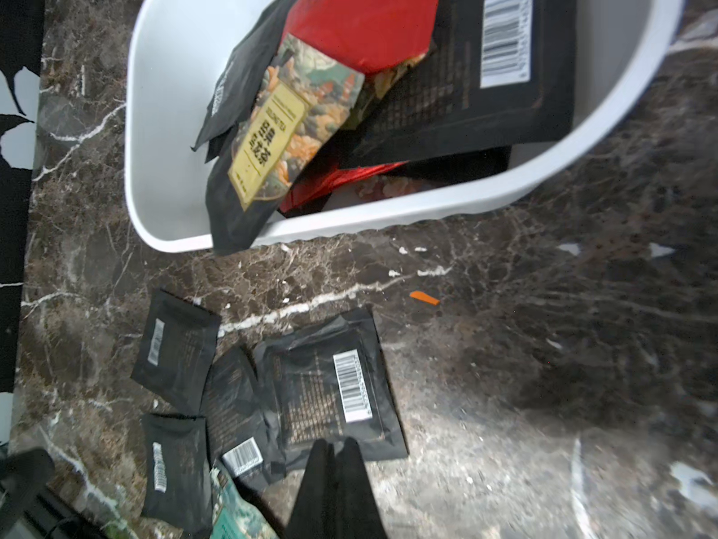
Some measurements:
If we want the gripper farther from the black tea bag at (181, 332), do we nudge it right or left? right
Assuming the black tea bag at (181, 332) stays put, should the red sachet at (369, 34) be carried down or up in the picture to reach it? down
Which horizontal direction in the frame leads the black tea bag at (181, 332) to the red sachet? right
